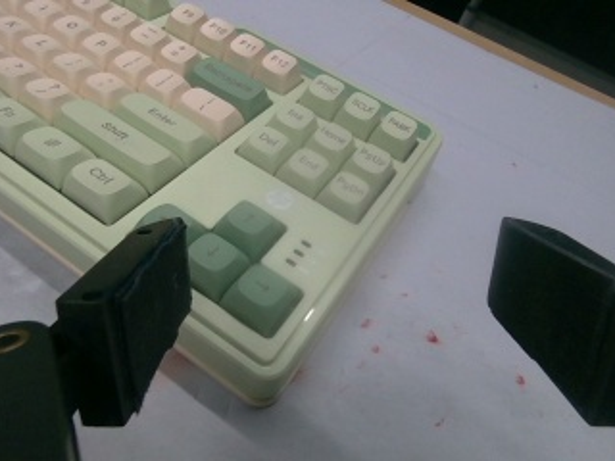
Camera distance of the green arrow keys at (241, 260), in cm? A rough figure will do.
about 13 cm

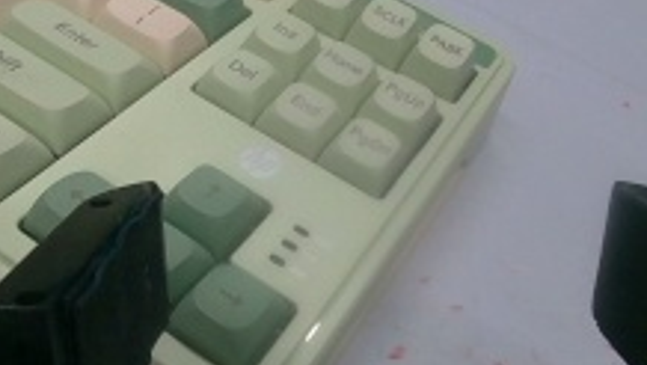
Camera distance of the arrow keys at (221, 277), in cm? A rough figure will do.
about 13 cm

